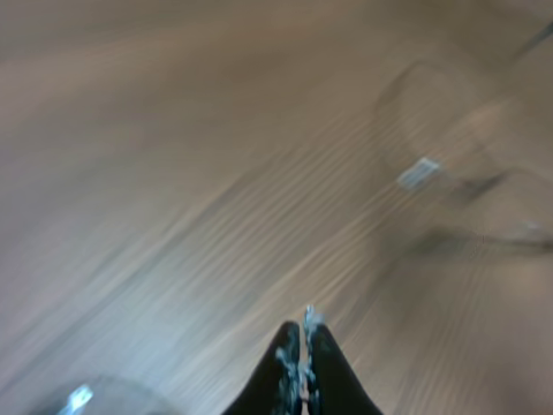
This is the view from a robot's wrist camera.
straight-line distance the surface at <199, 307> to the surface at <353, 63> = 0.55 metres.
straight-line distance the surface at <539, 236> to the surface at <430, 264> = 0.29 metres.
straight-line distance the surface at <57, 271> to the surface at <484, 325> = 0.50 metres.
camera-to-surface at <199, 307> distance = 0.37 metres.
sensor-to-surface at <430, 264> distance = 0.50 metres.
